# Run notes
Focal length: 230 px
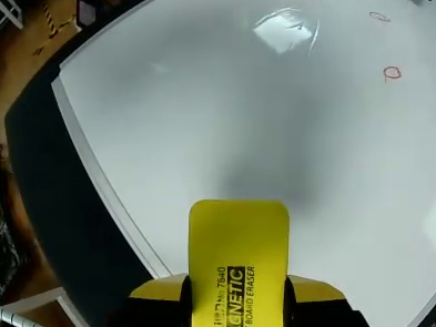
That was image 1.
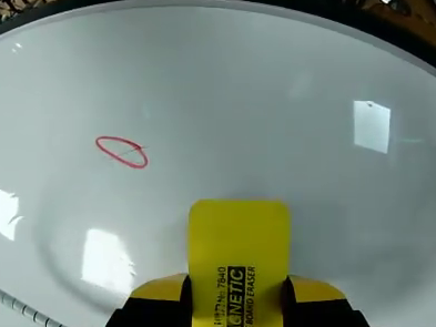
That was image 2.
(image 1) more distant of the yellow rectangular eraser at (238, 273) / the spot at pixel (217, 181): The spot at pixel (217, 181)
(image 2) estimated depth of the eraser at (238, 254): 9.5 centimeters
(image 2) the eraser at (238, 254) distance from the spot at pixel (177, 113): 9.8 centimeters
